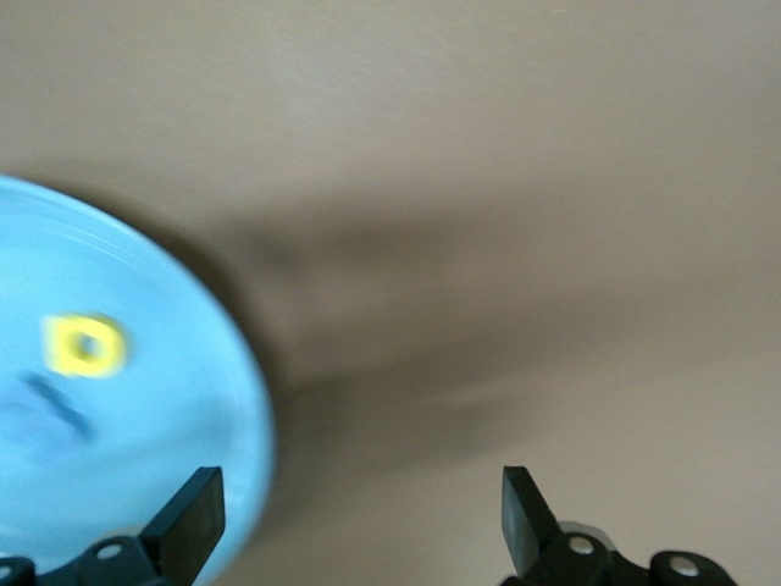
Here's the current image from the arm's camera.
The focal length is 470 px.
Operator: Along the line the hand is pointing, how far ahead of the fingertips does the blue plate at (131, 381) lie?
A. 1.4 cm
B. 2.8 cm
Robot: B. 2.8 cm
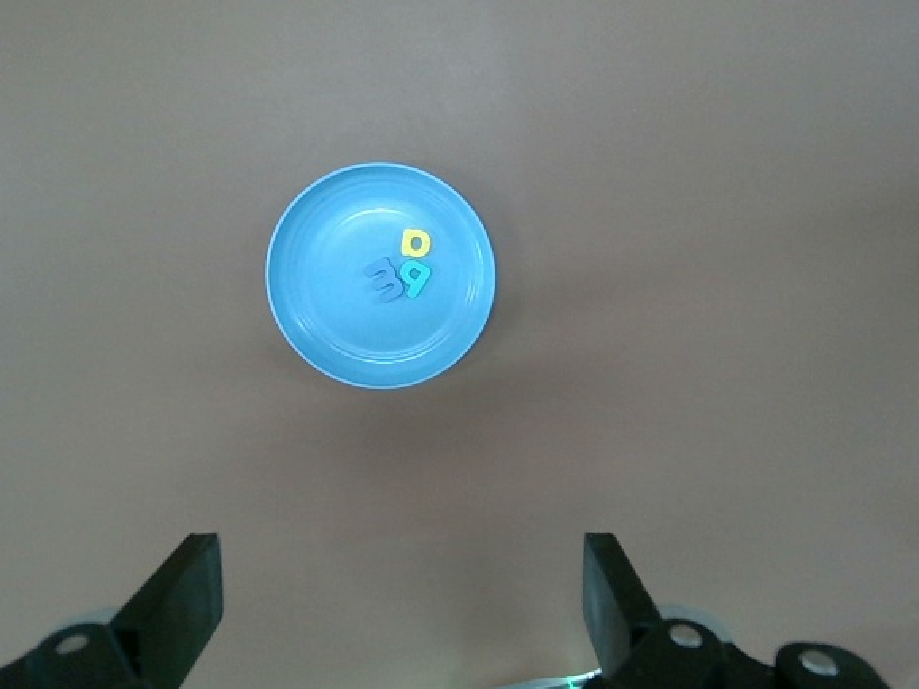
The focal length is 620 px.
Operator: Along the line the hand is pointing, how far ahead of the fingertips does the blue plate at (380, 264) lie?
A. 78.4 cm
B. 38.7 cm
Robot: B. 38.7 cm
